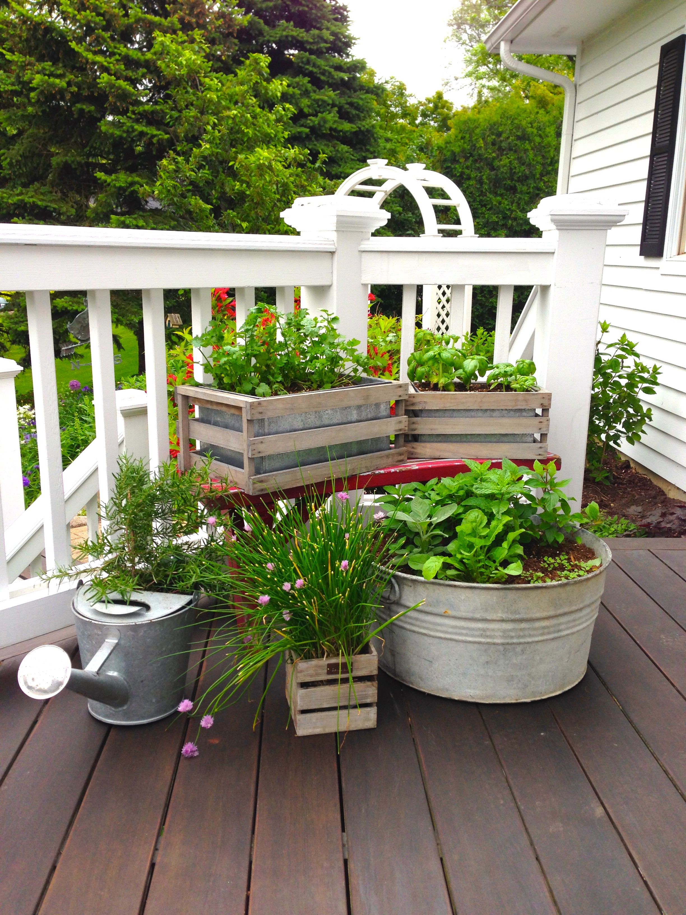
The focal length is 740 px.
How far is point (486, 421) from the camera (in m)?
2.020
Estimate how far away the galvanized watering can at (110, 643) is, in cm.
151.1
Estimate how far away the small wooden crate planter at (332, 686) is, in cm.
153.7
